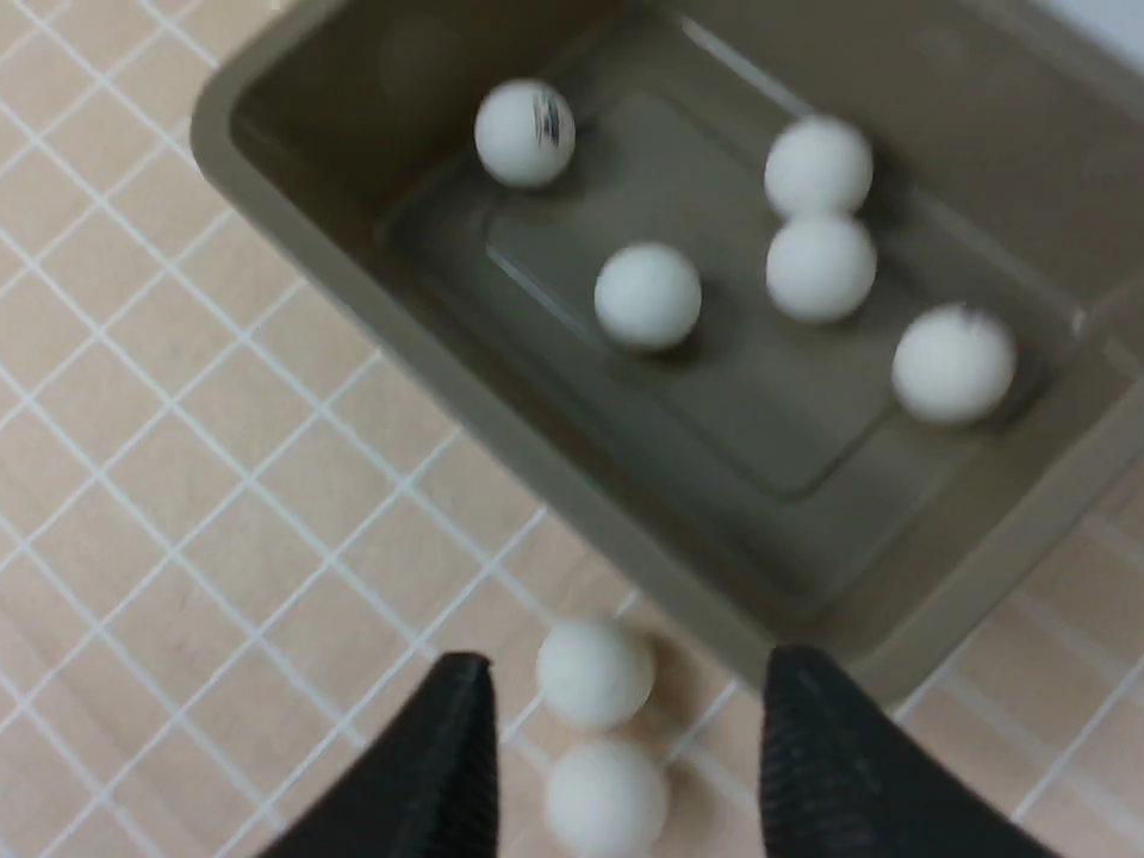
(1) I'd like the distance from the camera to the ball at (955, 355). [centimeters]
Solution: About 37.1 cm.
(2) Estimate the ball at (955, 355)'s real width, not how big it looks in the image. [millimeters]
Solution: About 39 mm.
